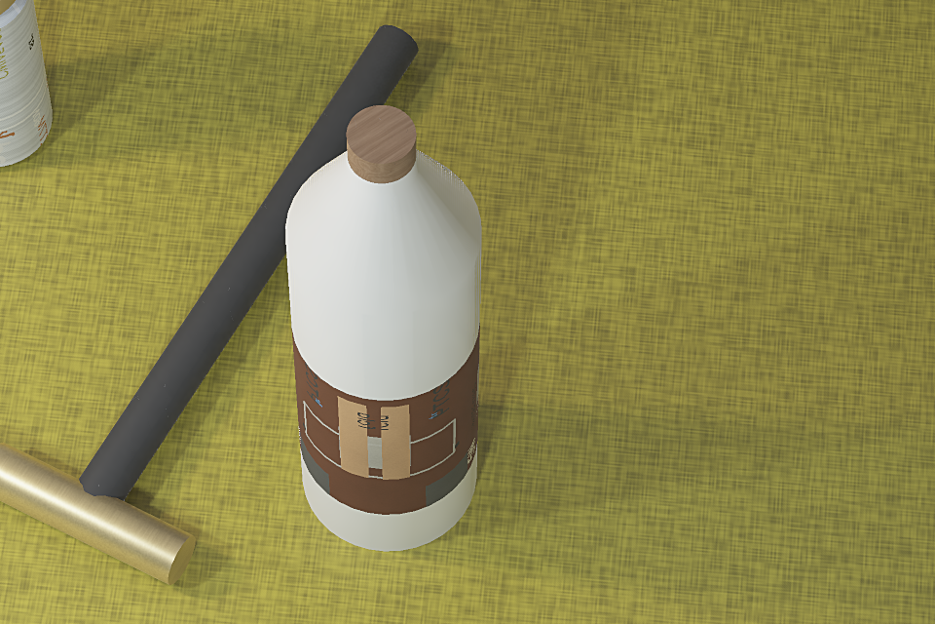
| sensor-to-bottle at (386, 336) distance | 5.2 feet |
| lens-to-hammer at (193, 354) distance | 5.9 feet |
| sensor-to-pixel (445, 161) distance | 6.2 feet |
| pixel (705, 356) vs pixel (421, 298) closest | pixel (421, 298) |
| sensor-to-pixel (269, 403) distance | 6.0 feet |
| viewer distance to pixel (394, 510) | 5.7 feet |
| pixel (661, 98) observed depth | 6.3 feet |
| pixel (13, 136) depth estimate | 6.1 feet |
